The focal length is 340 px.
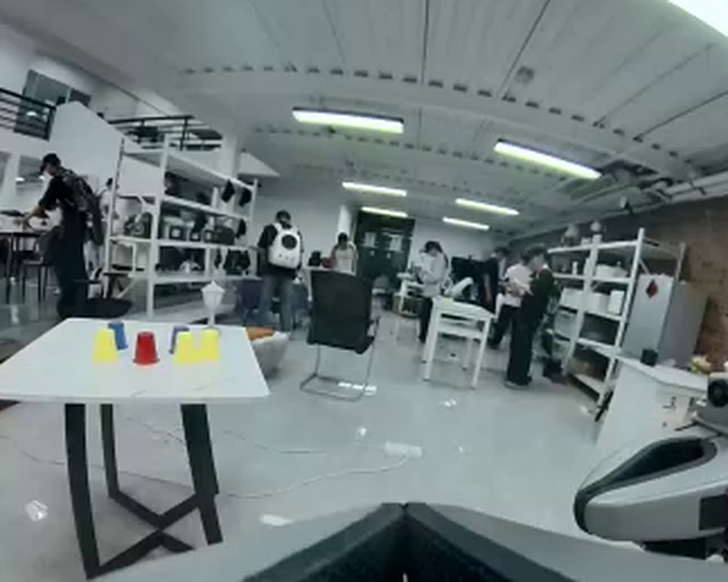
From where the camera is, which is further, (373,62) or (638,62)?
(373,62)

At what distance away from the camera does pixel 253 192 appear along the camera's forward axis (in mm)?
4711

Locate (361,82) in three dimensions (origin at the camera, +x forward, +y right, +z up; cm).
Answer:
(326.2, -5.4, 212.3)

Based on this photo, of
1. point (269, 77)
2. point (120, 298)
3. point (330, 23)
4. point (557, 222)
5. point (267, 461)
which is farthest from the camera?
point (557, 222)

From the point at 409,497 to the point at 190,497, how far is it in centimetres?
102.8

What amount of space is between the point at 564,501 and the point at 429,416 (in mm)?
1209

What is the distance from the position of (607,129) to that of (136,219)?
4.808 metres

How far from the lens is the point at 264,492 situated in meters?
1.405

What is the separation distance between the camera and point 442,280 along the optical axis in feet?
15.354

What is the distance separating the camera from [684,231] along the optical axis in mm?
2988

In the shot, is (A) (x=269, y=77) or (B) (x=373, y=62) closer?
(B) (x=373, y=62)

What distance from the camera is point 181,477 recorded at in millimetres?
1408

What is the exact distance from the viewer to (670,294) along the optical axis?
8.206 feet

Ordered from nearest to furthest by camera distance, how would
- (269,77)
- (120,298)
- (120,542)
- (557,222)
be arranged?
(120,542)
(120,298)
(269,77)
(557,222)

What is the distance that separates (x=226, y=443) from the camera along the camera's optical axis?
176.8 centimetres

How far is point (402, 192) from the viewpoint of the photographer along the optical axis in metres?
5.863

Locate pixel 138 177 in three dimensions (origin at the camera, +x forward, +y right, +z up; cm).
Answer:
(516.2, -373.6, 195.6)

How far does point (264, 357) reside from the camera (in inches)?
106.18

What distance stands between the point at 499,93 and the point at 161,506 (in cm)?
402.0

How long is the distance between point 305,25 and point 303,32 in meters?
0.108

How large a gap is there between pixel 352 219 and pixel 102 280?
4.068m

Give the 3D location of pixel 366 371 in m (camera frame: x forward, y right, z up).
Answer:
(3.420, 0.016, -0.819)
